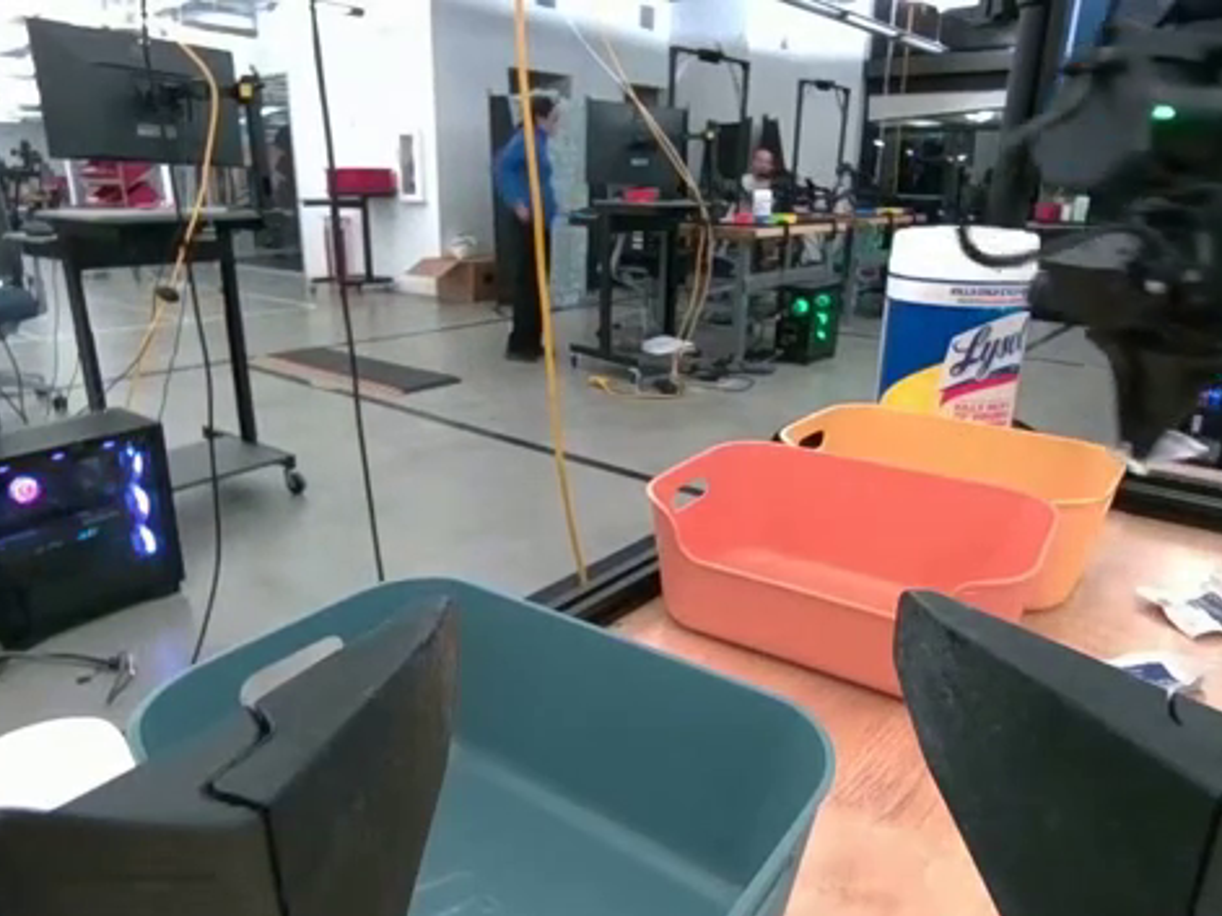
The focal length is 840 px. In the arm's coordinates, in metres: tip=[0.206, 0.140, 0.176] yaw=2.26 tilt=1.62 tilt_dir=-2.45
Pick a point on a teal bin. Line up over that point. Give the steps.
Teal bin: at (642, 774)
Going straight down, the gripper lands: below the picture
Error right in the picture ≈ 0.008 m
Error up in the picture ≈ 0.171 m
Picture right, in the arm's axes = (cos(yaw), sin(yaw)) = (cos(2.26), sin(2.26)) = (-0.636, 0.772)
Picture up, in the arm's axes = (-sin(yaw), cos(yaw)) = (-0.772, -0.636)
Move = error right · picture right + error up · picture up = 0.008 · (-0.636, 0.772) + 0.171 · (-0.772, -0.636) = (-0.137, -0.103) m
New position = tip + move = (0.206, 0.140) + (-0.137, -0.103) = (0.069, 0.037) m
Distance to move = √((-0.137)² + (-0.103)²) = 0.171 m
Lined up already (within 0.02 m)? 0.171 ≥ 0.02, so no
